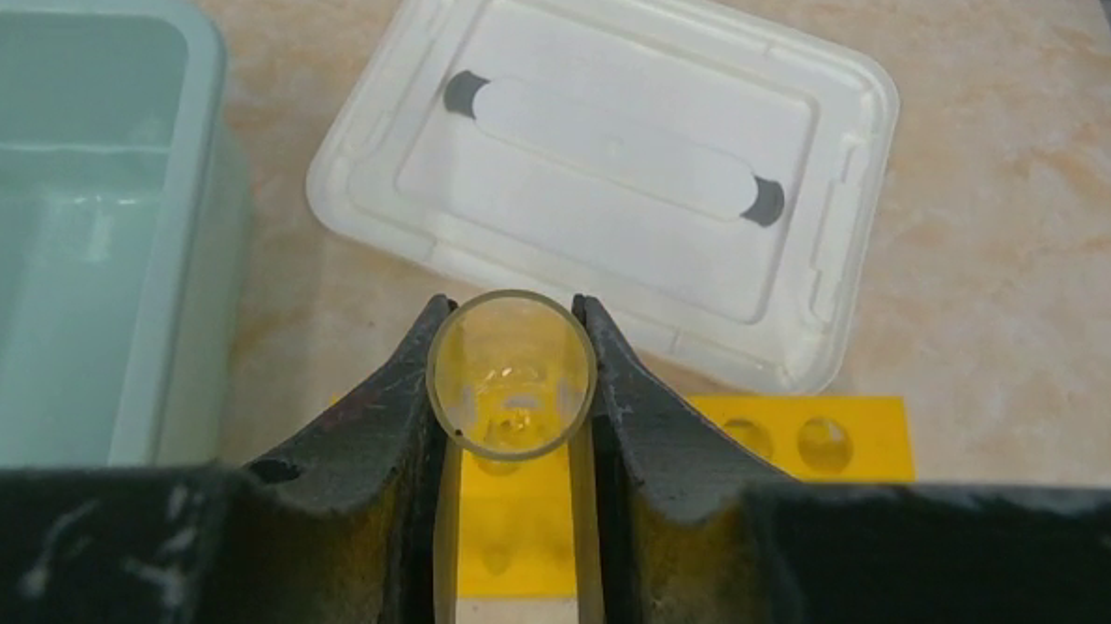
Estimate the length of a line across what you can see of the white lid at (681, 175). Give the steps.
Physical size ≈ 29.3 cm
Endpoints: (374, 57), (864, 245)
Size in pixels = √((864 - 374)² + (245 - 57)²) = 525 px
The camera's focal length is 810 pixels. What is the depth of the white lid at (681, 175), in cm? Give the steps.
Depth = focal length · physical size / size in pixels = 810 · 29.3 / 525 = 45.2 cm
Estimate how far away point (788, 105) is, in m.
0.478
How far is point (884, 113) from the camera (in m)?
0.470
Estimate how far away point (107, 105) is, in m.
0.368
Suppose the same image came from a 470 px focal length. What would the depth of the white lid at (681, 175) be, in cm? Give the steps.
Depth = focal length · physical size / size in pixels = 470 · 29.3 / 525 = 26.2 cm
